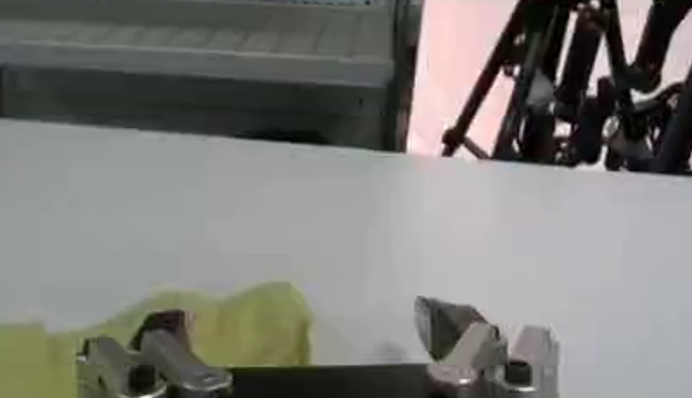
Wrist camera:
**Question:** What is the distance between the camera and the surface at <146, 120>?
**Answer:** 1.246 m.

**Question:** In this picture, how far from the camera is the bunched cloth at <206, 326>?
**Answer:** 0.233 m.

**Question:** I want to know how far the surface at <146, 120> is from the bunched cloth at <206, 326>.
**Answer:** 1.110 m.

